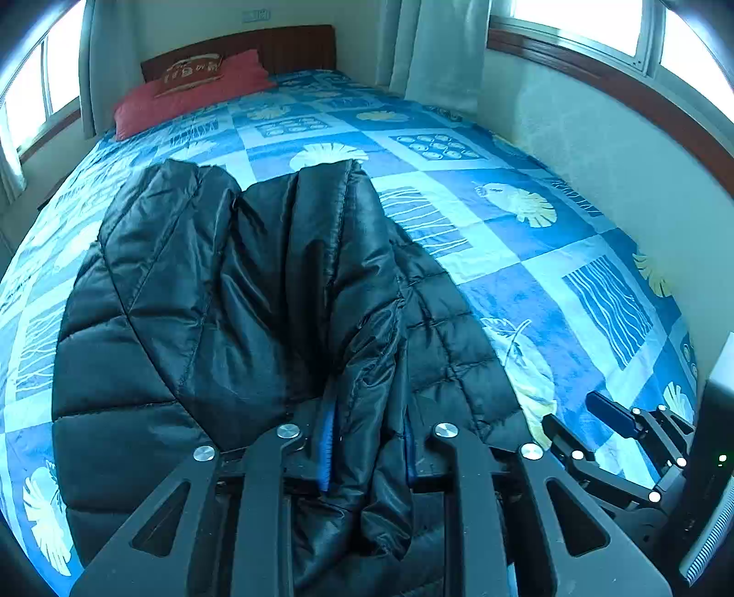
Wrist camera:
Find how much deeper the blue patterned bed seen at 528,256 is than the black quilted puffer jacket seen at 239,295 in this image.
My estimate is 173 millimetres.

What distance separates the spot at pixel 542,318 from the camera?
About 264 millimetres.

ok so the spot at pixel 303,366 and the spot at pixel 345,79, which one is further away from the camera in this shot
It's the spot at pixel 345,79.

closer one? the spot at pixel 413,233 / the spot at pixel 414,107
I'd say the spot at pixel 413,233.

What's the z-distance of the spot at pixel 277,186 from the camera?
It's roughly 147 millimetres from the lens.

